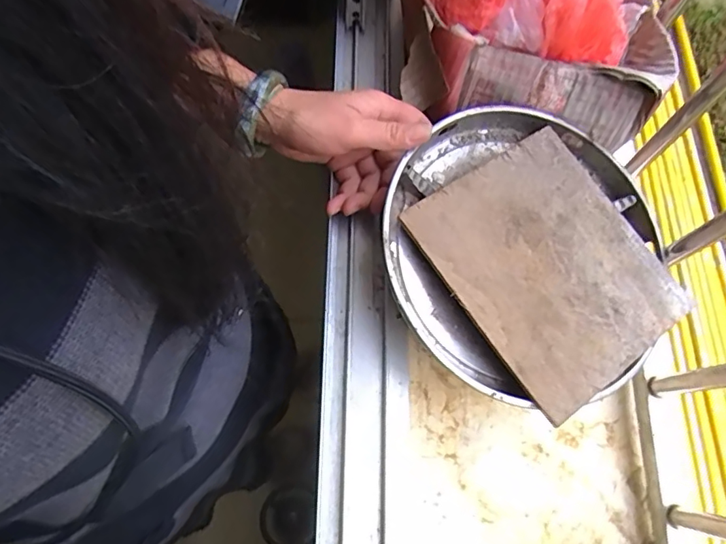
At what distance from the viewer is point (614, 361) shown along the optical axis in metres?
0.374

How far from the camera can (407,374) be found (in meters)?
0.434

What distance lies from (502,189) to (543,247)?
0.183ft

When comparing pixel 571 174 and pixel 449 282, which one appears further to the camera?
pixel 571 174

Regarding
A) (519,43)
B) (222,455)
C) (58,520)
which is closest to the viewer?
(58,520)

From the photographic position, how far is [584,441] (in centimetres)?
46.0

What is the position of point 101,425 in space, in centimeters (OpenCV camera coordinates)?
(-11.9, 7.0, 23.6)

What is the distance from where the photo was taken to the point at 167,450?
0.410 metres

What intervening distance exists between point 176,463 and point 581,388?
0.313 m

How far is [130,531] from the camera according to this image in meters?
0.450

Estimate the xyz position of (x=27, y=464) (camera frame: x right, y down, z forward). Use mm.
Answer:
(-137, 79, 213)

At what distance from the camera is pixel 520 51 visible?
441mm

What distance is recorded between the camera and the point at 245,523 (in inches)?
50.80

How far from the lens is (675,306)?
1.318ft

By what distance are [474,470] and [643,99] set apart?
0.334m

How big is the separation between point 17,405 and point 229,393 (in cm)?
27.4

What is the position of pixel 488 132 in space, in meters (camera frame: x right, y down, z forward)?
(0.107, -0.119, 0.446)

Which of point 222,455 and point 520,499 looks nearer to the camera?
point 520,499

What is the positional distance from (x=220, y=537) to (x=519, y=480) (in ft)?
3.542

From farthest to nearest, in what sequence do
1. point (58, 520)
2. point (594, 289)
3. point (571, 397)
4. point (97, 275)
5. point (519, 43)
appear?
point (519, 43), point (594, 289), point (571, 397), point (58, 520), point (97, 275)

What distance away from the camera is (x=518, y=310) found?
14.70 inches

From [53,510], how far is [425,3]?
43.2 cm

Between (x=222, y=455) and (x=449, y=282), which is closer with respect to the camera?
(x=449, y=282)
